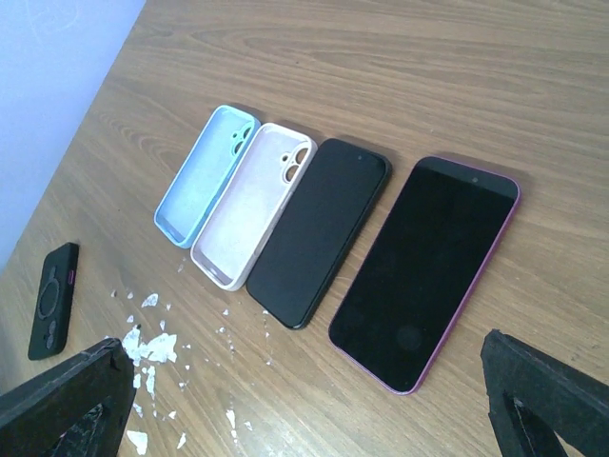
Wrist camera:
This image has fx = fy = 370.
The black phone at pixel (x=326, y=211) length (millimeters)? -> About 145 millimeters.
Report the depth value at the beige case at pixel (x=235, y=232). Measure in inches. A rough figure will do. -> About 14 inches.
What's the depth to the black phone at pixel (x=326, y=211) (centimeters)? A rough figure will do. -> About 29 centimeters.
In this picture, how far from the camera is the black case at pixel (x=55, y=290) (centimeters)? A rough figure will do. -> About 49 centimeters.
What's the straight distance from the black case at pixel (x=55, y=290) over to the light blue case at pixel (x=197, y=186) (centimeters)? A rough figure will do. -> About 27 centimeters.
